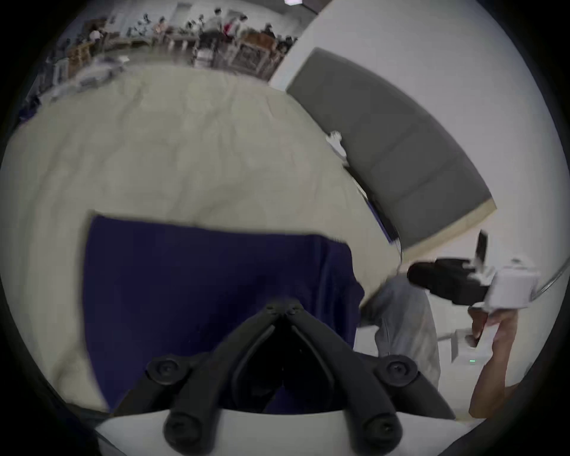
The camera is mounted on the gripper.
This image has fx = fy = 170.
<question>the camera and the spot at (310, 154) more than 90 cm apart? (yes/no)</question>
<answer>No.</answer>
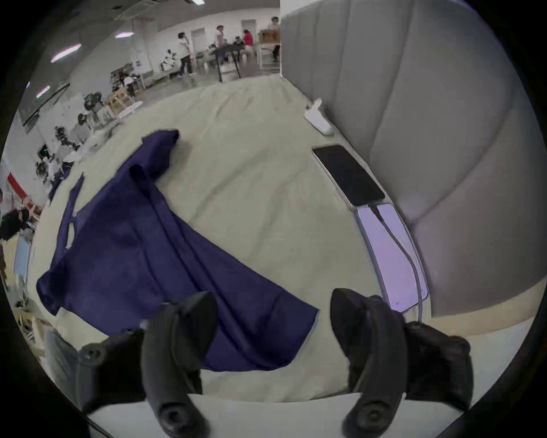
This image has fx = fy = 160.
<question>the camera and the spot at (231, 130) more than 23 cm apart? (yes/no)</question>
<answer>Yes.</answer>
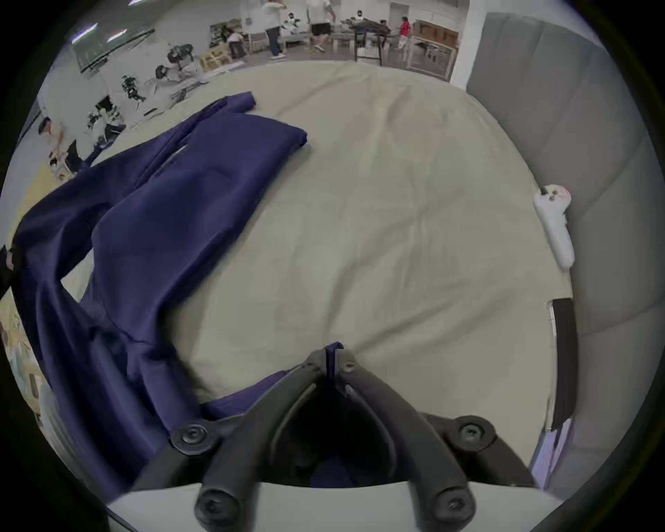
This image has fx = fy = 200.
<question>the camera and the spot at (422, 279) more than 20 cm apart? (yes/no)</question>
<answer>No.</answer>
